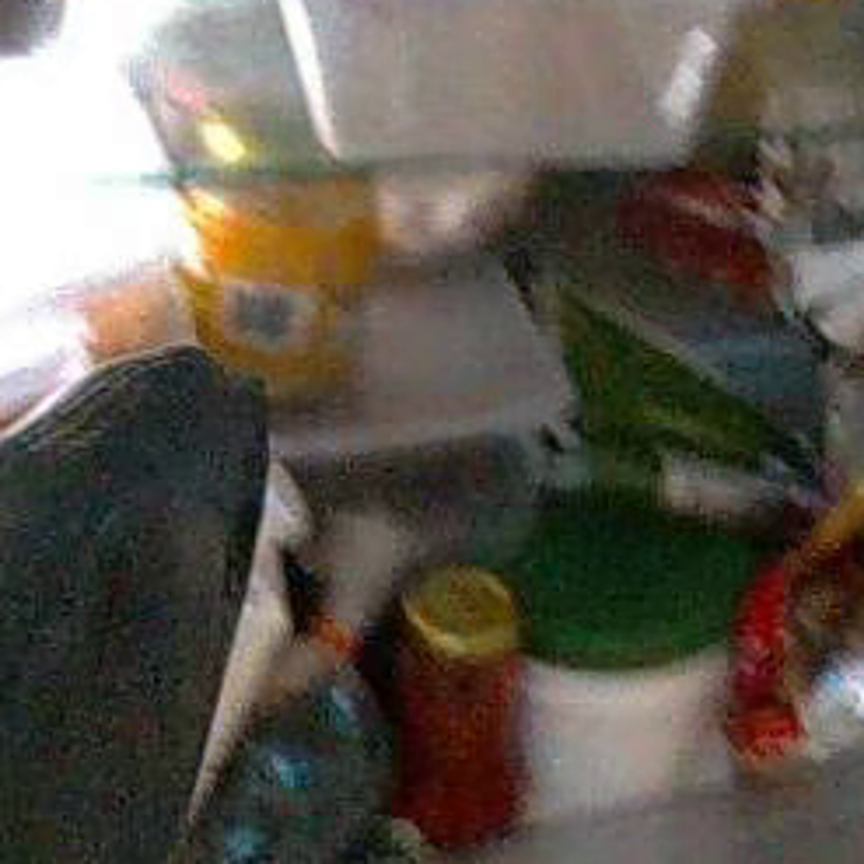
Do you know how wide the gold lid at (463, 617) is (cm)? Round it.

It measures about 3 centimeters.

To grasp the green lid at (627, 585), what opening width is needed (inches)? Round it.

Maybe 3 inches.

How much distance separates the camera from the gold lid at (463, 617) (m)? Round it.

The depth is 0.44 meters.

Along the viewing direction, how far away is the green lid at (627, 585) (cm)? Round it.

Roughly 48 centimeters.

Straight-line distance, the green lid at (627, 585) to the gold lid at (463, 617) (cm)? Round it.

About 6 centimeters apart.

